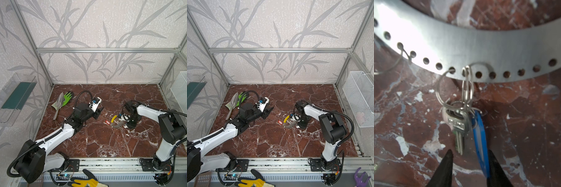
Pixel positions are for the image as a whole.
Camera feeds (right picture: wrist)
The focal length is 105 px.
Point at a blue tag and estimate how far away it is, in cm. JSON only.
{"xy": [480, 142], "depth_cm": 8.4}
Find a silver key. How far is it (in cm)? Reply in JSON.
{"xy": [459, 127], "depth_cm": 8.0}
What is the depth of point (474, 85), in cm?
7.2
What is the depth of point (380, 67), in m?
0.072
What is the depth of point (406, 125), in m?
0.094
